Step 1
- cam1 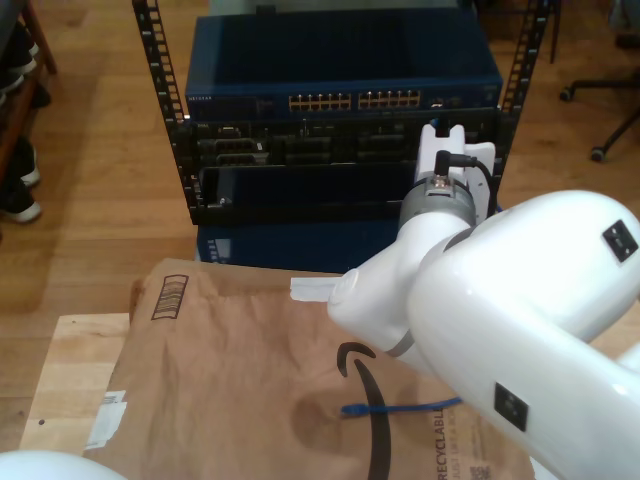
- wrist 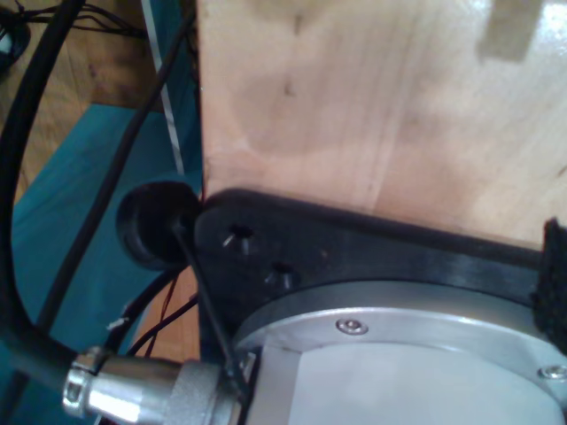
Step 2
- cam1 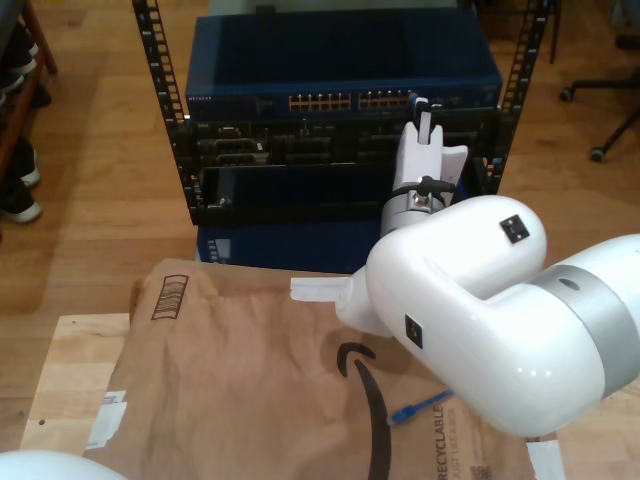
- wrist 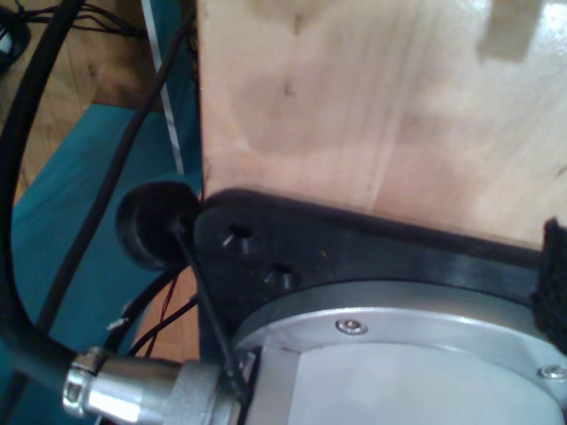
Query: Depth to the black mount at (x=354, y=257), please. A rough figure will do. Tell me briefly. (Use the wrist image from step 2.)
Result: Close to 6 inches.
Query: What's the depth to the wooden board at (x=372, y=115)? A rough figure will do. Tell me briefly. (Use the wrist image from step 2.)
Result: About 4 inches from the camera.
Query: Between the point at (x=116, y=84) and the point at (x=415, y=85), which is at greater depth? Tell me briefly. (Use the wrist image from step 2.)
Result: Farther: the point at (x=116, y=84)
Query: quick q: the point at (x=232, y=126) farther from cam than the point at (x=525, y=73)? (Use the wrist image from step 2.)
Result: Yes.
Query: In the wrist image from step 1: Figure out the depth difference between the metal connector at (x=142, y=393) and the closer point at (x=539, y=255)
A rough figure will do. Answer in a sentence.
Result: It's 1 inch deeper.
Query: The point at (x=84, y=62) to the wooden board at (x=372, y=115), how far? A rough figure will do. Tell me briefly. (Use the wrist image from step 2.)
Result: About 51 inches apart.
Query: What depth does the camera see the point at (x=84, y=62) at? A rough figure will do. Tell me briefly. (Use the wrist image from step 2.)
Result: Estimated at 50 inches.
